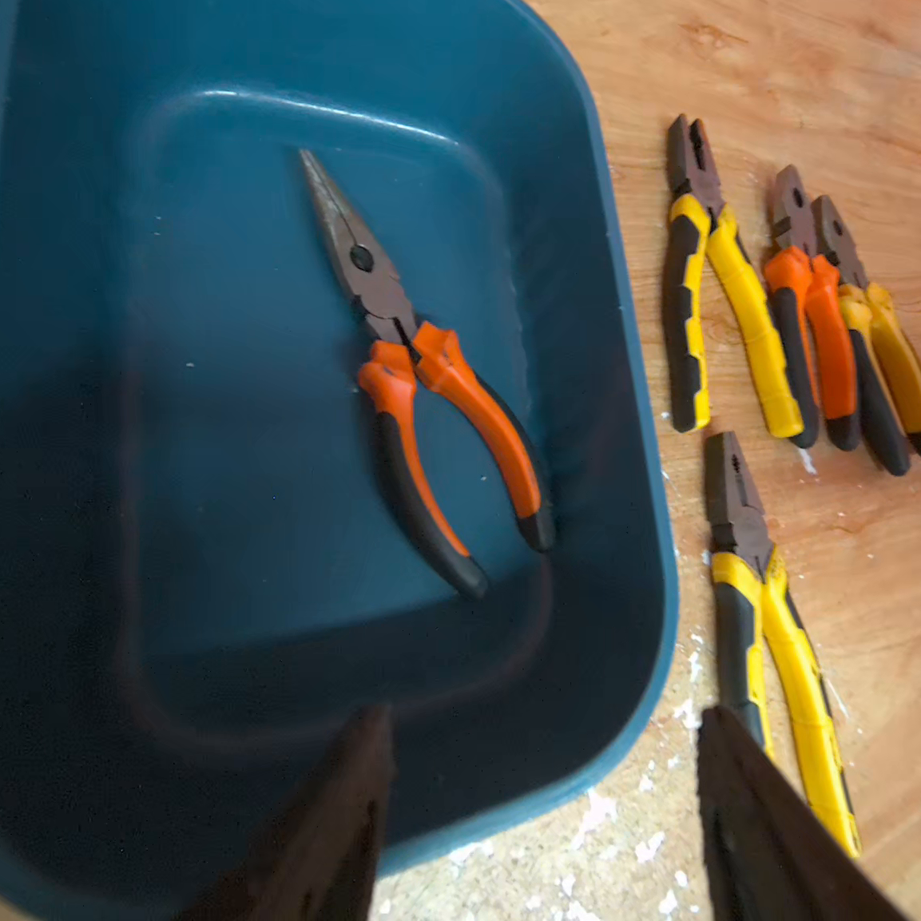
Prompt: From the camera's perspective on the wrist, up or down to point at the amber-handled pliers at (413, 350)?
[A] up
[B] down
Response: [A] up

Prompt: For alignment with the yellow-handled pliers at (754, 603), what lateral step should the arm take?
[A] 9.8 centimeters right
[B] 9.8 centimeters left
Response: [A] 9.8 centimeters right

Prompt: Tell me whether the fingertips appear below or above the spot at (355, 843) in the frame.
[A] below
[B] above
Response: [B] above

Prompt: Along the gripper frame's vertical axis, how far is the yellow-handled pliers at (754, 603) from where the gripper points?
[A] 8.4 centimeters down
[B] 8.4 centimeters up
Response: [A] 8.4 centimeters down

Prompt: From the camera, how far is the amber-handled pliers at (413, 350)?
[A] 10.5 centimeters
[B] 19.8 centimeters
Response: [B] 19.8 centimeters

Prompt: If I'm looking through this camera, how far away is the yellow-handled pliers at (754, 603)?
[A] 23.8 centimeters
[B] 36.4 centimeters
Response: [A] 23.8 centimeters

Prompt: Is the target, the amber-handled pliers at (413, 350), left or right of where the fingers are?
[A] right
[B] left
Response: [B] left

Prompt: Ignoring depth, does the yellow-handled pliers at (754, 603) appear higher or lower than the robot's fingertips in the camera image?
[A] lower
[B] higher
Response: [B] higher

